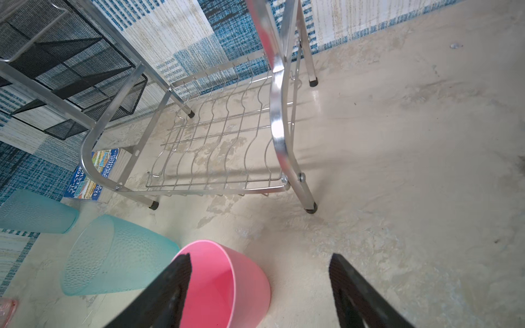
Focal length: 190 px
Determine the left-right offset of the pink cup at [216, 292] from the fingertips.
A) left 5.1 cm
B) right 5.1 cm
A) left 5.1 cm
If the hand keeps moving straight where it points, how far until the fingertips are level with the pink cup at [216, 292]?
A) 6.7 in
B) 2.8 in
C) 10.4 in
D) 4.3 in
B) 2.8 in
